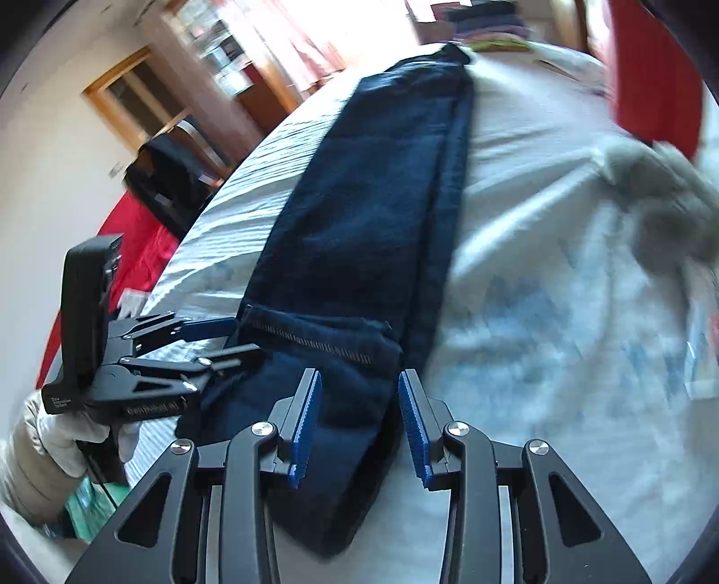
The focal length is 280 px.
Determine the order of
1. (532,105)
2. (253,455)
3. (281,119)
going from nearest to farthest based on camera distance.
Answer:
(253,455) → (532,105) → (281,119)

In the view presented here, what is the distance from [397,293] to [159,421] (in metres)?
0.304

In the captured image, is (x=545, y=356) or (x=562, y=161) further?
(x=562, y=161)

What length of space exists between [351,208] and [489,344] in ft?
0.573

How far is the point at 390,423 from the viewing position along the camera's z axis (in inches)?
5.99

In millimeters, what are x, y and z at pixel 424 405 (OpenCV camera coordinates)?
(24, 36, 92)

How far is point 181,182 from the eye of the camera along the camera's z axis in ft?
3.062

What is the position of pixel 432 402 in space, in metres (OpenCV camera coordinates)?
(0.027, 0.036, 0.094)

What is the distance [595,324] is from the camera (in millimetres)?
130

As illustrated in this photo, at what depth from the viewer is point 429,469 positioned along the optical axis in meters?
0.068

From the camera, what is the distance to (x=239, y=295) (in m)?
0.282

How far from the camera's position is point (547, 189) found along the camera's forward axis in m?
0.192

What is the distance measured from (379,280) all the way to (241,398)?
141mm

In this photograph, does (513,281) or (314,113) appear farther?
(314,113)

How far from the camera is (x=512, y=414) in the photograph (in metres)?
0.132

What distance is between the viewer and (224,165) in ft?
3.684

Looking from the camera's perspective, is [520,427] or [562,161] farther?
[562,161]

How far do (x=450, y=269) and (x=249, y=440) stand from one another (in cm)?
17.3

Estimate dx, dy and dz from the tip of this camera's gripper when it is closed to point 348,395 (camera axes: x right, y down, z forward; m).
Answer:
(-0.006, 0.018, 0.031)

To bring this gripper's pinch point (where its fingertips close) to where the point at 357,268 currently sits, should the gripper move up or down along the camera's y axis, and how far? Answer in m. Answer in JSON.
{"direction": "up", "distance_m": 0.064}

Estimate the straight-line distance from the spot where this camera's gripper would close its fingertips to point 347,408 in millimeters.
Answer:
39

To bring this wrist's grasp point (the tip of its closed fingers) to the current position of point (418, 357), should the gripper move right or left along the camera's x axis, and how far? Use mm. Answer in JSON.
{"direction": "right", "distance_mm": 38}

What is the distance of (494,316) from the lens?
0.165 metres

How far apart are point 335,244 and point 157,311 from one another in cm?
33.9

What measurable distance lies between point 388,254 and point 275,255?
0.114m

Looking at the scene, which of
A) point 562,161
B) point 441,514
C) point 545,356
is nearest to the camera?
point 441,514

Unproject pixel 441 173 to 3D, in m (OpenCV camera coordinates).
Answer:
(0.081, -0.127, 0.239)
